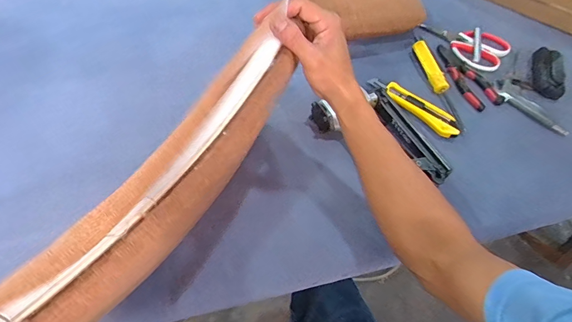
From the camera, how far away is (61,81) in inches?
24.69

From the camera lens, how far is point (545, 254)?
1.167 metres

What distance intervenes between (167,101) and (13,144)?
0.812 ft

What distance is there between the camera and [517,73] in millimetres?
610

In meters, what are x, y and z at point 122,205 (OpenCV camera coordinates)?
(-0.119, 0.032, 0.261)

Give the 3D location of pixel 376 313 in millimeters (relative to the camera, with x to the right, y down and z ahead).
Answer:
(281, 475, 1117)

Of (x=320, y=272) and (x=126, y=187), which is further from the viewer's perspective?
(x=320, y=272)

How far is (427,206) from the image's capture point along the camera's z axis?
0.391 metres

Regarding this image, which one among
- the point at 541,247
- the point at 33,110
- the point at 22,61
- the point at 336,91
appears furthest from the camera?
the point at 541,247

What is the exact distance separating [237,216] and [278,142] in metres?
0.133

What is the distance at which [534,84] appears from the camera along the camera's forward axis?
59.6 cm

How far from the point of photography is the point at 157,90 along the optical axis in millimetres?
595

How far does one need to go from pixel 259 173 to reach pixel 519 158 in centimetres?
39.6

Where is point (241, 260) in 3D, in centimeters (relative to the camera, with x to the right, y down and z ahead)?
(-5.9, 13.2, 47.6)

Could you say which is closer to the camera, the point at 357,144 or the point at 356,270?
the point at 357,144

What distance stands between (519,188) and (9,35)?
3.111 feet

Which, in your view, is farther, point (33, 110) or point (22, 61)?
point (22, 61)

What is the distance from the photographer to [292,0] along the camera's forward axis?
15.26 inches

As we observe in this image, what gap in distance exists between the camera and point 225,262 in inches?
18.57

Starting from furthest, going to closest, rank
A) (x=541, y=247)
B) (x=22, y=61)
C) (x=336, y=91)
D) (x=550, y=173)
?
(x=541, y=247) → (x=22, y=61) → (x=550, y=173) → (x=336, y=91)

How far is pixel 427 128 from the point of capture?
0.564 m

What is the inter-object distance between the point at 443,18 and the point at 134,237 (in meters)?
0.827

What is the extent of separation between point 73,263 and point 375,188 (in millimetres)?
306
